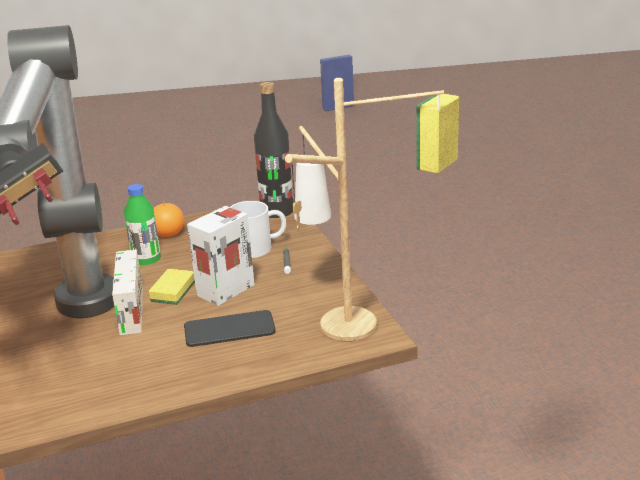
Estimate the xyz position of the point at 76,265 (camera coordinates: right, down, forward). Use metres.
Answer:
(-0.451, 0.047, 1.688)

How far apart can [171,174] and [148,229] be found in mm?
2156

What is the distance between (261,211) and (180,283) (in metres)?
0.260

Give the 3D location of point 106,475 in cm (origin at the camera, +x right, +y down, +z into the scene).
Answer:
(-53.7, 59.3, 229.4)

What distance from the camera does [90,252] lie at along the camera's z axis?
1692mm

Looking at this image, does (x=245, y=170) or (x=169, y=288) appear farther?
(x=245, y=170)

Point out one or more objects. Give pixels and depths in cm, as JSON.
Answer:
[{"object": "box", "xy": [221, 254], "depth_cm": 169.7}, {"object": "cup", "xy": [312, 193], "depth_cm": 162.2}]

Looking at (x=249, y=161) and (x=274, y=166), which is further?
(x=249, y=161)

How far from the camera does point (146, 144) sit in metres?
4.309

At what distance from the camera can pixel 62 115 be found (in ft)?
5.207

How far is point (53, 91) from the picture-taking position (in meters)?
1.568

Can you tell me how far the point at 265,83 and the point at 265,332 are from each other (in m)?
0.595

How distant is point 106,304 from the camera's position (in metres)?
1.722

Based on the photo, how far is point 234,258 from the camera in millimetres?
1728

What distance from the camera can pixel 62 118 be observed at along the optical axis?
5.211ft

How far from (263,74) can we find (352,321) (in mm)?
3604

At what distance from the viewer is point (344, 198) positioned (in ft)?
4.986

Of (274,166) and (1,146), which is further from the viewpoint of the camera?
(274,166)
